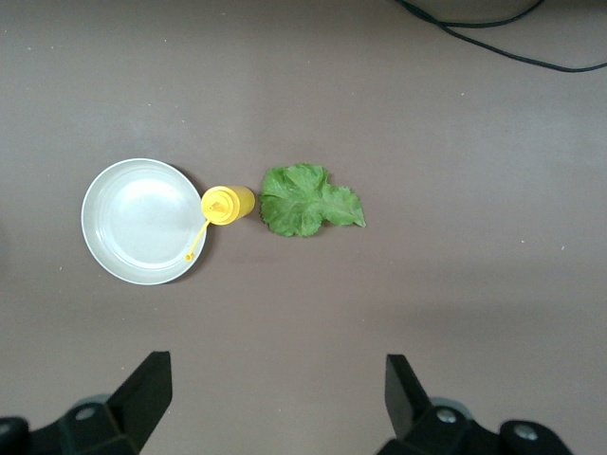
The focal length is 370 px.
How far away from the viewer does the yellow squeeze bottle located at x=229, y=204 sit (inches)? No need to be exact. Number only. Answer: 17
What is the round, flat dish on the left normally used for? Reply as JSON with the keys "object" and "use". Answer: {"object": "plate", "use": "serving or holding food"}
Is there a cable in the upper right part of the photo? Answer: Yes, a cable runs across the upper right corner.
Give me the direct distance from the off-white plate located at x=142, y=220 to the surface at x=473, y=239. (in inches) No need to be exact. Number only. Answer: 21
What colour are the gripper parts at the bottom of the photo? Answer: The gripper parts are black.
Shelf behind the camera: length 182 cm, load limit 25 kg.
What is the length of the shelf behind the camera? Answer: 182 cm
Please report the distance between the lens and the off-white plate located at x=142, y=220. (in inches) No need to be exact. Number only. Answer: 23
